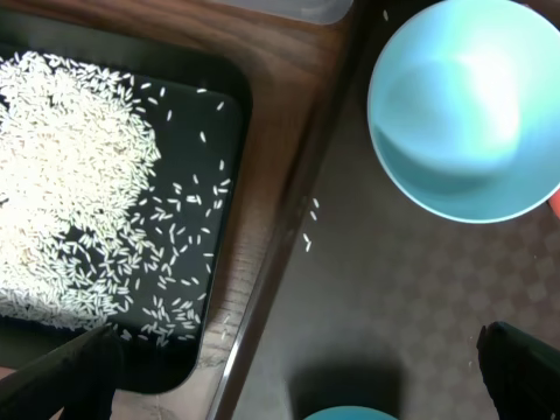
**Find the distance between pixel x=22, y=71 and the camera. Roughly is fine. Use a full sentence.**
Measured from the camera, pixel x=22, y=71 is 24 cm away.

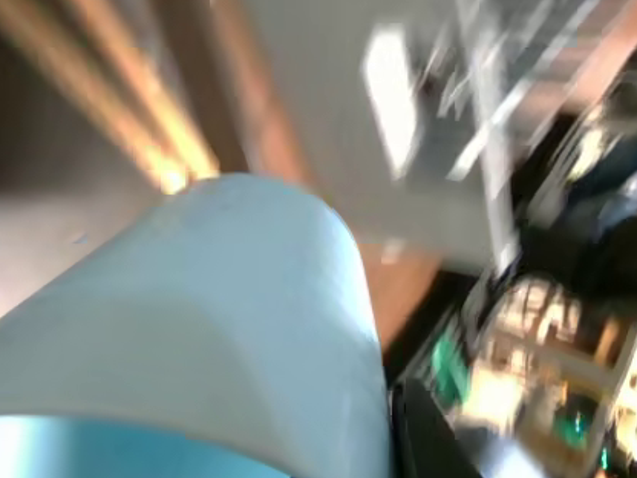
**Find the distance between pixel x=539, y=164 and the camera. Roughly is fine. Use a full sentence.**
Measured from the camera, pixel x=539, y=164 is 45 cm away.

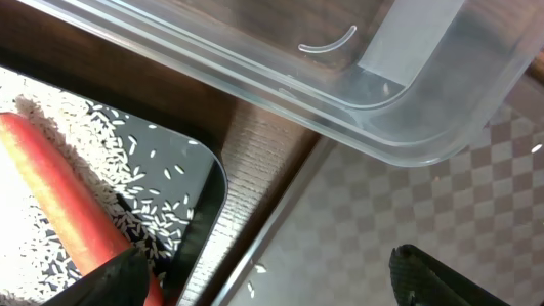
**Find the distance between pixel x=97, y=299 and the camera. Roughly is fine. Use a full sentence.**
Measured from the camera, pixel x=97, y=299 is 7 cm away.

